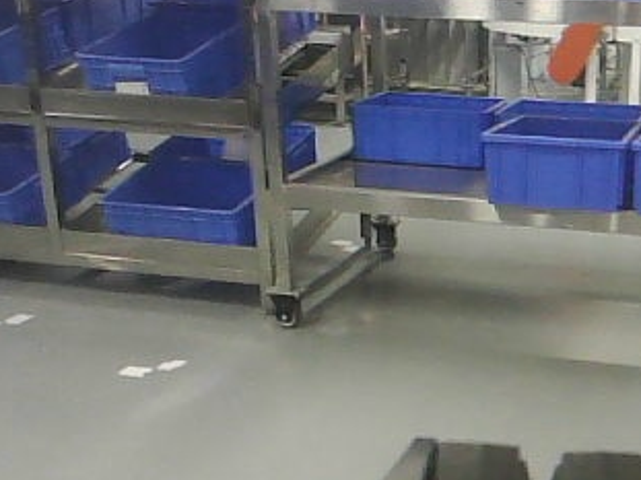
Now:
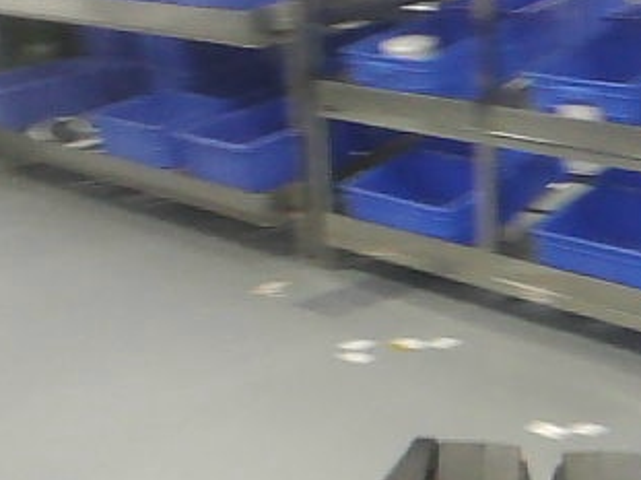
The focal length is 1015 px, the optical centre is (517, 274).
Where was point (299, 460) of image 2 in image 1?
[312, 456]
